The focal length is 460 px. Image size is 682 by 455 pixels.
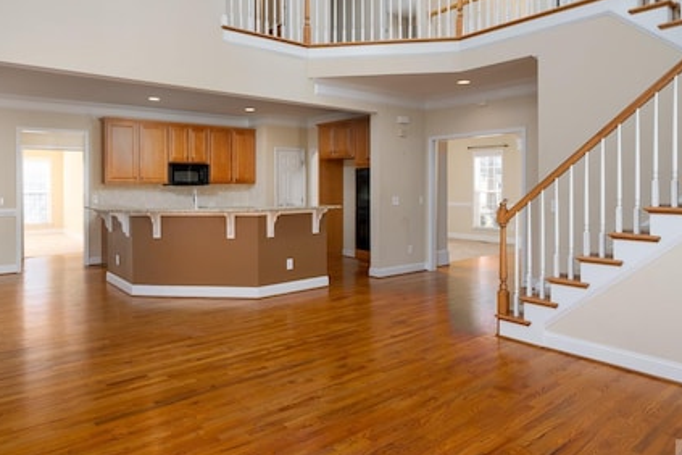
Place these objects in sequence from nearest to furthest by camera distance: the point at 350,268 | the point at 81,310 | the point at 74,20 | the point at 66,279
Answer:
the point at 74,20
the point at 81,310
the point at 66,279
the point at 350,268

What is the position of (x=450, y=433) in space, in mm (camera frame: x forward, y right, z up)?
(2587, 578, -1080)

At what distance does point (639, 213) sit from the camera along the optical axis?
12.1 feet

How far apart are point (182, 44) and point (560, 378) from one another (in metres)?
4.50

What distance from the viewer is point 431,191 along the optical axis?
7.40 m

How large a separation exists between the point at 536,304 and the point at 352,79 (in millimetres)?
3560

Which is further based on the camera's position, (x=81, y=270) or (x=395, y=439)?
(x=81, y=270)

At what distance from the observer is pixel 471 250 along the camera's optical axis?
375 inches

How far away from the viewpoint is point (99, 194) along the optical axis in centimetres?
738

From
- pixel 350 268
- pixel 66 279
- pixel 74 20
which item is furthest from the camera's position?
pixel 350 268

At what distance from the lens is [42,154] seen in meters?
11.7

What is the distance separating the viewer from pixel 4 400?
288cm

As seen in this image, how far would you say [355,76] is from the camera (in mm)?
5697

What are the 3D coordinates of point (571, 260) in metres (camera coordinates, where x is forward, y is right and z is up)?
(3.76, 1.82, -0.25)

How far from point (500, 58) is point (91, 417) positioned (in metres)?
4.85

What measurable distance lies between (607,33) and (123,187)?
7.11 metres

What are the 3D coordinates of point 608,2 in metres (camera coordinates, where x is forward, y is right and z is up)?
(4.06, 2.38, 2.01)

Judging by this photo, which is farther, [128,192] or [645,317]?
[128,192]

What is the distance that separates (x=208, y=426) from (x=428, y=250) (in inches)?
210

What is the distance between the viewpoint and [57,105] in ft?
22.6

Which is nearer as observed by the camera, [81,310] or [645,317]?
[645,317]

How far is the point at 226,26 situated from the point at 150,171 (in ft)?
11.4

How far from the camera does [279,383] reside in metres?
3.20
